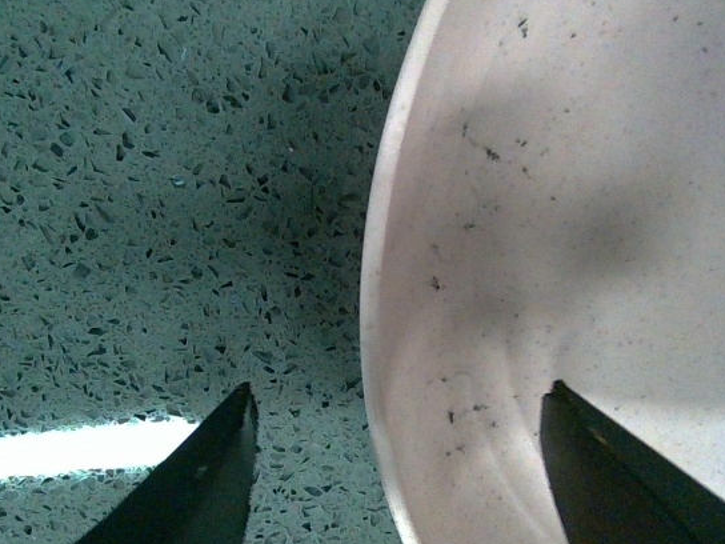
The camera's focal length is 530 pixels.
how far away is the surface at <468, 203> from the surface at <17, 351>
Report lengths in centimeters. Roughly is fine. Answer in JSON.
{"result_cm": 10}
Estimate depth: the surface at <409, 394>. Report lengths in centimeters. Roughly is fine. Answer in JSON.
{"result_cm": 10}
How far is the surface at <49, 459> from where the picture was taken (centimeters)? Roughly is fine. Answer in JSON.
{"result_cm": 11}
